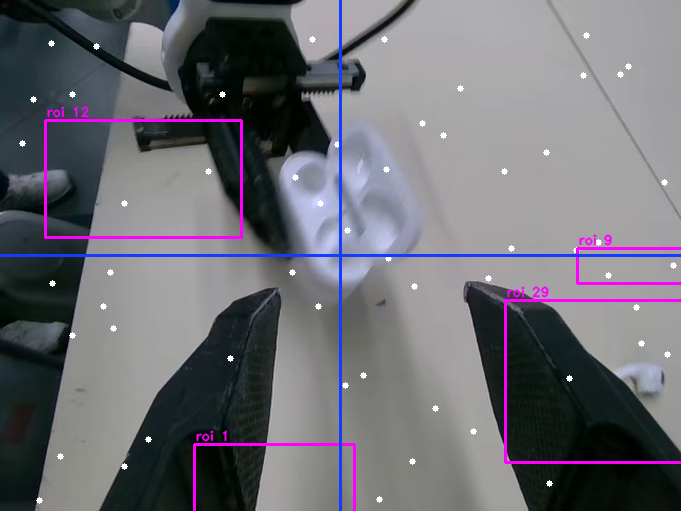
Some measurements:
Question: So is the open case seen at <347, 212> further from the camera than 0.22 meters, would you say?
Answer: no

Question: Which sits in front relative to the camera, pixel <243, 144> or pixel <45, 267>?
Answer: pixel <243, 144>

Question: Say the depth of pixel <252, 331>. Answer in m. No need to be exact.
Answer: approx. 0.08 meters

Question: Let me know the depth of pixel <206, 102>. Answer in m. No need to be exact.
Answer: approx. 0.17 meters

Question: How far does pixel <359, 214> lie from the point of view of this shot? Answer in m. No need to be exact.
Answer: approx. 0.14 meters

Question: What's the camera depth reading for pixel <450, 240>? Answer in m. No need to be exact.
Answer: approx. 0.26 meters

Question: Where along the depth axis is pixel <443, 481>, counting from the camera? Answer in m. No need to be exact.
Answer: approx. 0.19 meters

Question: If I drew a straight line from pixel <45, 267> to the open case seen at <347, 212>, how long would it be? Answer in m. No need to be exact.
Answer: approx. 0.33 meters

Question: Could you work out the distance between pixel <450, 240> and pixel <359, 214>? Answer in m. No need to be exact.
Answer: approx. 0.13 meters

